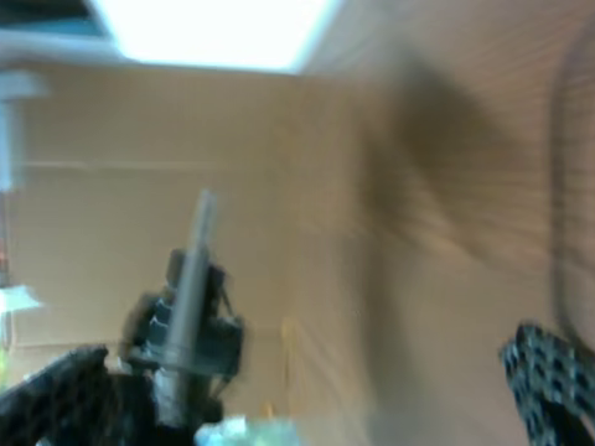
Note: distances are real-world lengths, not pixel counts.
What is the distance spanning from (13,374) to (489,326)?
38.46 inches

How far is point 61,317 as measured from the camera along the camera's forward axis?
85.3 cm

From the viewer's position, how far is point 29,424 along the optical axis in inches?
2.69

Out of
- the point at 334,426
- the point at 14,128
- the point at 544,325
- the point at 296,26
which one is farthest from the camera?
the point at 14,128

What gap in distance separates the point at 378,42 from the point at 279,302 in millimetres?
653

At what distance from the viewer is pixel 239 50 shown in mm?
799

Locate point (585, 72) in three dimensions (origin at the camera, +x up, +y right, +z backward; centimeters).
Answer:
(6.9, 13.2, -18.4)

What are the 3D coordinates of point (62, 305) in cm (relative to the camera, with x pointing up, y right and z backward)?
(-17.7, -50.4, -85.2)

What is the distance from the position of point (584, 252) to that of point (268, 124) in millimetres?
771

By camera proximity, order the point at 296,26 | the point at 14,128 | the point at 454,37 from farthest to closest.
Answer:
the point at 14,128 > the point at 296,26 > the point at 454,37

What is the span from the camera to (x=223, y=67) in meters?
0.870

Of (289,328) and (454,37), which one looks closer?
(454,37)

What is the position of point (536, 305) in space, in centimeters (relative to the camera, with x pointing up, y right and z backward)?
(-4.4, 12.8, -21.6)

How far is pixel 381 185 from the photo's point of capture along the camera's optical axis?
0.410 m

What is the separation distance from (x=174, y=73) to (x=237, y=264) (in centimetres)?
43.5

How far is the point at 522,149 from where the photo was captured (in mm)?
223

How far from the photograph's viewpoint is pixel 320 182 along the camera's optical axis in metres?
0.630

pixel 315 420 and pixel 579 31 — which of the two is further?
pixel 315 420

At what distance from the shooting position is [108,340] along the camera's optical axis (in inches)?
34.28

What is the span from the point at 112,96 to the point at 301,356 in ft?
2.176

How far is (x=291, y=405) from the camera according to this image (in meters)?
0.907

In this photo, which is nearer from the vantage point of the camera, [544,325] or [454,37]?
[544,325]

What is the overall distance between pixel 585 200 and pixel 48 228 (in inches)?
36.37
